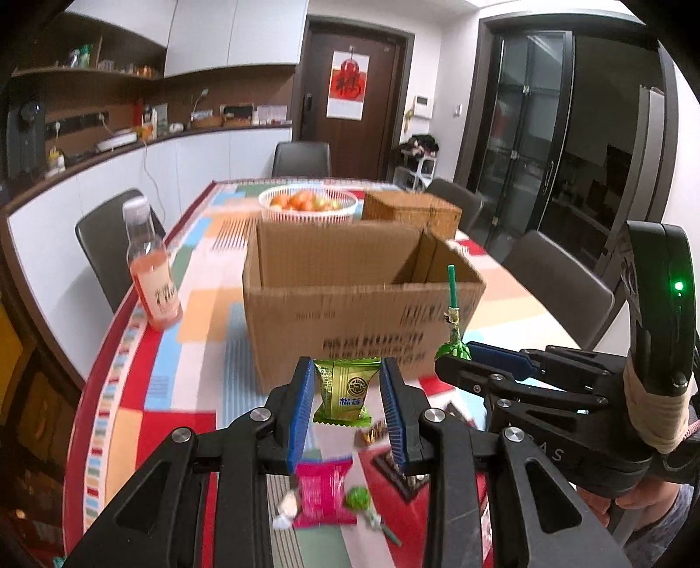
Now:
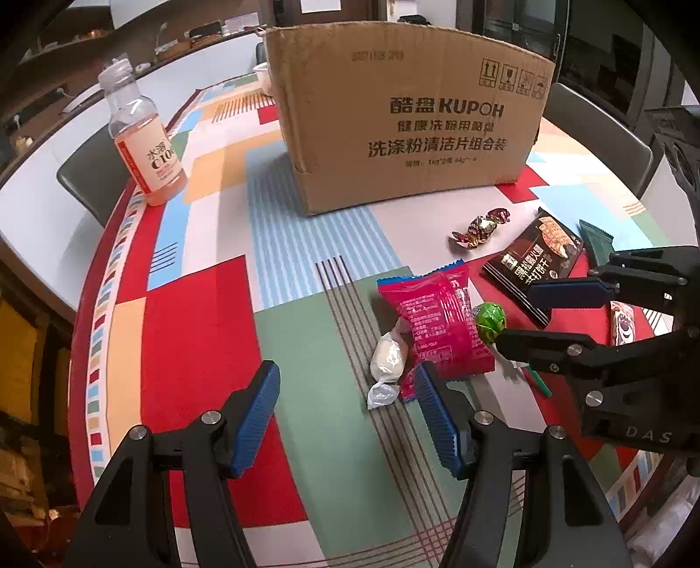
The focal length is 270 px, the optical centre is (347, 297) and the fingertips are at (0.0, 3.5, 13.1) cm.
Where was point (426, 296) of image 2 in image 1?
[315, 478]
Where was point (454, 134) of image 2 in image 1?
[376, 357]
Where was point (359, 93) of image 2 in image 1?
[301, 338]
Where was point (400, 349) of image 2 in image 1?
[297, 501]
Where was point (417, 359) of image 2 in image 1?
[303, 511]
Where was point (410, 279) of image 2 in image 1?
[311, 463]
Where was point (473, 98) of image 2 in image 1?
[394, 332]
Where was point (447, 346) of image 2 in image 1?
[320, 509]
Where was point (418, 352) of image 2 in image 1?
[303, 508]
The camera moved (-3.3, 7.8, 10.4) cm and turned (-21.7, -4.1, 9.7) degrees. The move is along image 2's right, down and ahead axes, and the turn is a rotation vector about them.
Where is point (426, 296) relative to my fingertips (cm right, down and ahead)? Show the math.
Same point in image 1: (315, 478)
Lens distortion: noticeable, but triangulation still works here
Without the rotation = (315, 478) rotated by (21.7, 4.1, -9.7) degrees = (356, 356)
Disparity in x = 356 - 426 = -70 px
Pixels from centre = 356 - 347 = 9 px
Depth = (focal length * move right - pixels from centre * move ahead) / disparity = (270 * (-3.3) - 9 * 10.4) / (-70) = (-891 - 93.6) / (-70) = -984.6 / (-70) = 14.1 cm
Right of the camera ≈ 4.3 cm
Down from the camera ≈ 0.0 cm
From the fingertips = (right, down, depth) - fingertips = (4.3, 0.0, 14.1) - (0.0, 3.5, 13.1) = (4.3, -3.5, 1.0) cm
Is that point where the fingertips would close? no
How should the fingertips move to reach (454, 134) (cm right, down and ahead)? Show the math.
Same point in image 1: (376, 357)
Lens distortion: too large to triangulate
Estimated depth ≈ 17.1 cm
Right of the camera ≈ 8.4 cm
Down from the camera ≈ -12.8 cm
From the fingertips = (right, down, depth) - fingertips = (8.4, -12.8, 17.1) - (0.0, 3.5, 13.1) = (8.4, -16.3, 4.0) cm
Is that point where the fingertips would close? no
